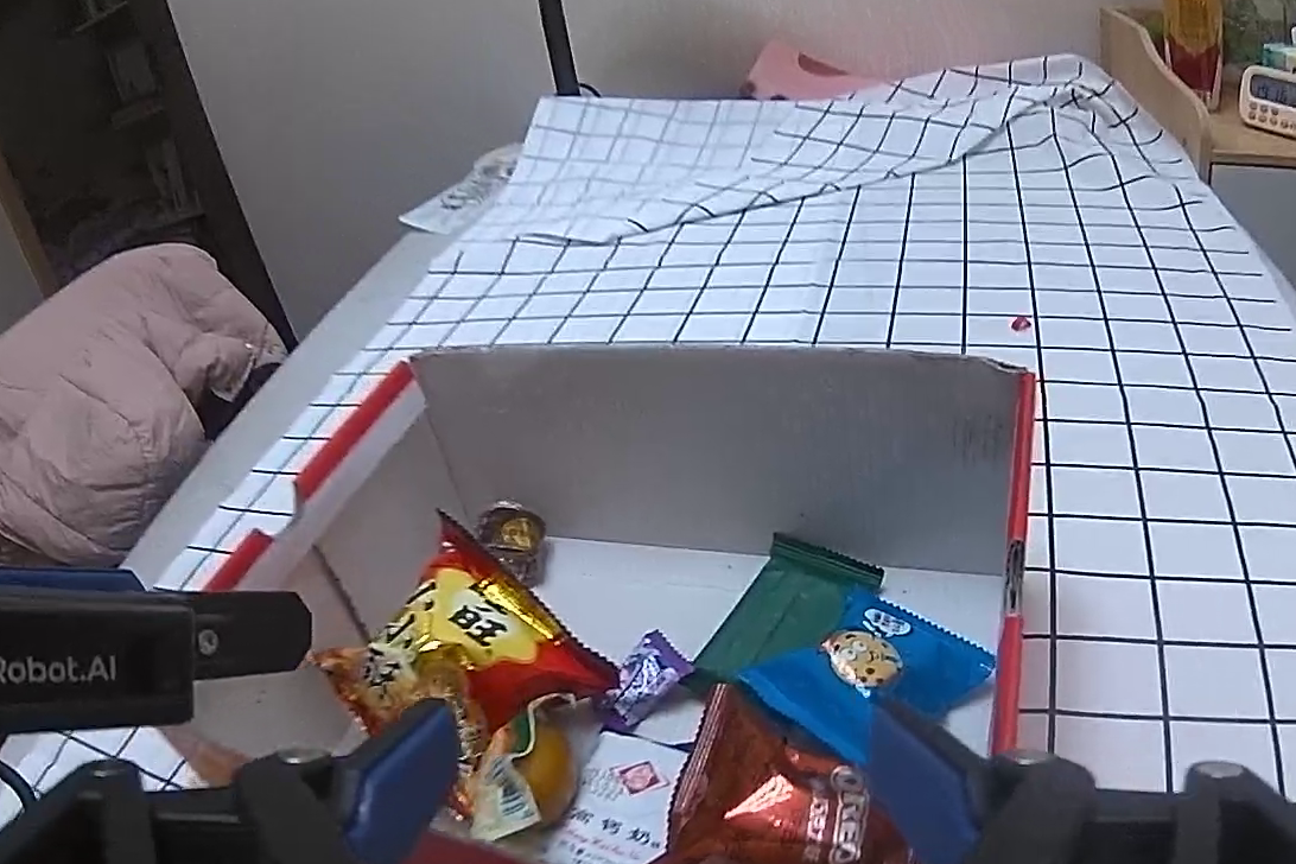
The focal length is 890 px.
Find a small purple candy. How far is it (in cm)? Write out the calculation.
Pixel: (641, 674)
Endpoints: (603, 719), (673, 647)
Size in the image = sqrt((673 - 603)^2 + (719 - 647)^2) = 100 px
Real size ≈ 4.1 cm
Depth = focal length * real size / size in the image = 890 * 4.1 / 100 = 36.5 cm
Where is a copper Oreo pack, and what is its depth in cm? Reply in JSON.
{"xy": [779, 815], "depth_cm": 25.1}
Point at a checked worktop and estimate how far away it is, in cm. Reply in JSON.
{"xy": [1220, 532], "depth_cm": 36.2}
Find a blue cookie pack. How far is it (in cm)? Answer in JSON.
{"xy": [864, 665], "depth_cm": 30.0}
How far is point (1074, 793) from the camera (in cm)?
8.3
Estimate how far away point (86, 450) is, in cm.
88.7
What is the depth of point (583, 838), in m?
0.30
